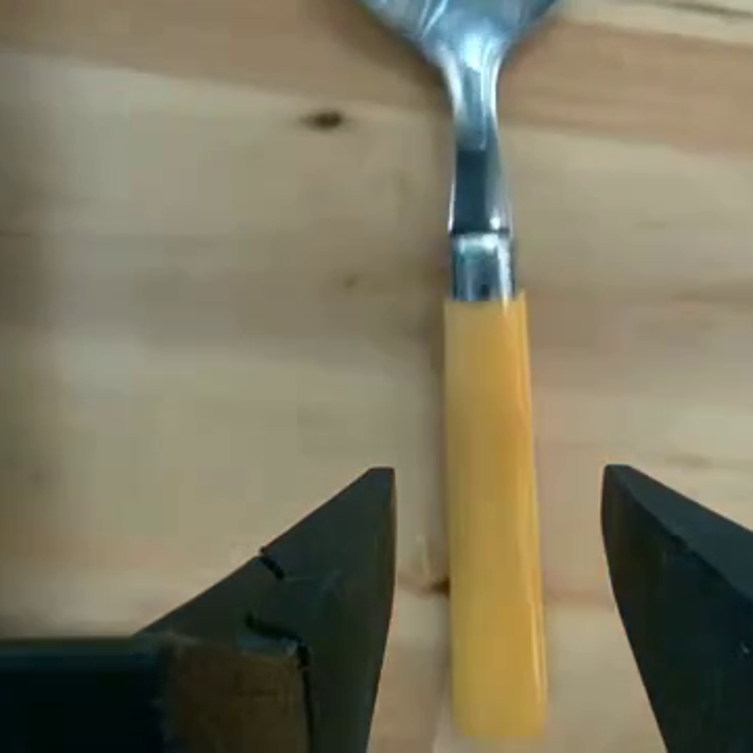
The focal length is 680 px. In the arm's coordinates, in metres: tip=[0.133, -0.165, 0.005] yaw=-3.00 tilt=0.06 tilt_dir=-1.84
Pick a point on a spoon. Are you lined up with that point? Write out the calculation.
Spoon: pixel (488, 442)
Going straight down, the gripper lands at: (503, 463)
Offset right in the picture ≈ -0.003 m
Offset up in the picture ≈ 0.003 m
Picture right, in the arm's axes = (cos(yaw), sin(yaw)) = (cos(-3.00), sin(-3.00)) = (-0.990, -0.141)
Picture up, in the arm's axes = (-sin(yaw), cos(yaw)) = (0.141, -0.990)
Move = offset right × picture right + offset up × picture up = -0.003 × (-0.990, -0.141) + 0.003 × (0.141, -0.990) = (0.003, -0.003) m
Goal = tip + move = (0.133, -0.165) + (0.003, -0.003) = (0.136, -0.168) m
Length of the move = √(0.003² + (-0.003)²) = 0.004 m
Lined up (within 0.02 m)? 0.004 < 0.02, so yes
